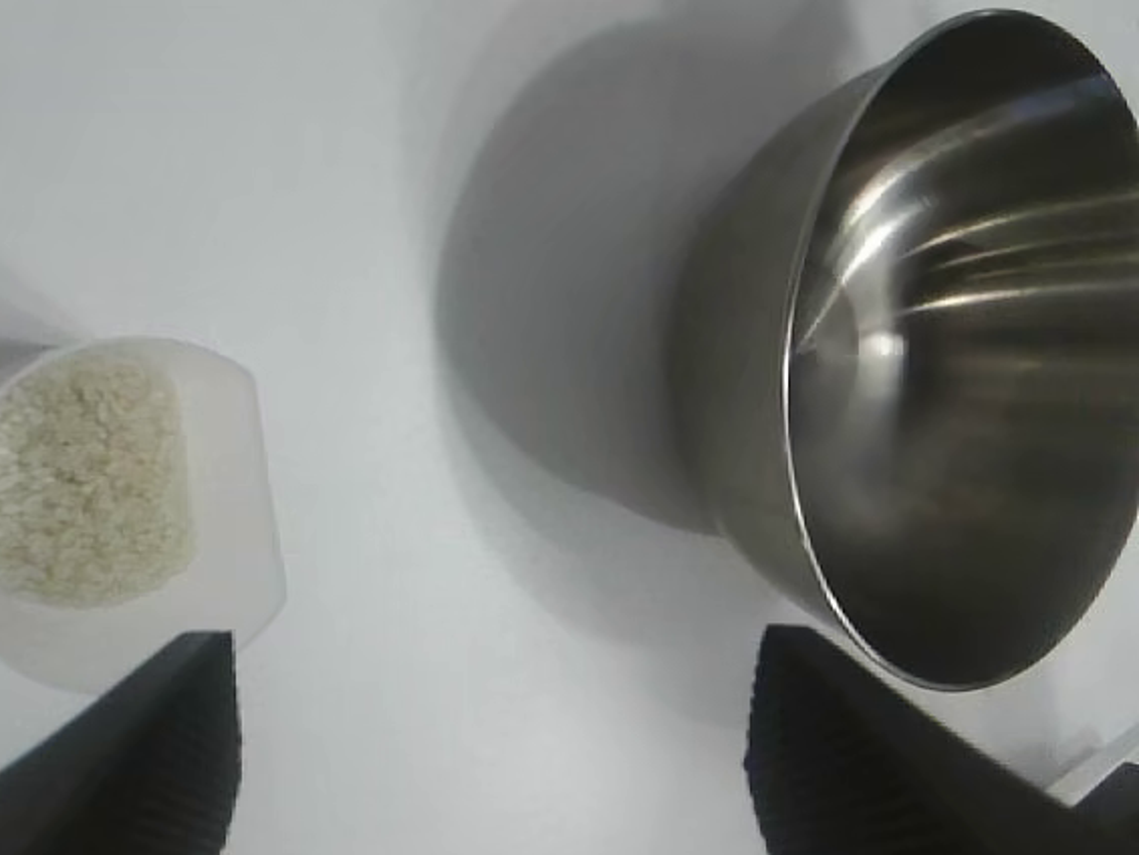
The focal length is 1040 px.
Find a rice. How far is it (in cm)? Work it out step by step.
Position in the image: (71, 482)
Edges: (55, 363), (76, 606)
Size in pixels = √((76 − 55)² + (606 − 363)²) = 244 px
Actual size ≈ 5.5 cm
Depth = focal length × actual size / size in pixels = 1040 × 5.5 / 244 = 23.4 cm
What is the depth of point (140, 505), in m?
0.24
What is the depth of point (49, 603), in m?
0.23
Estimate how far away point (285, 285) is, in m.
0.28
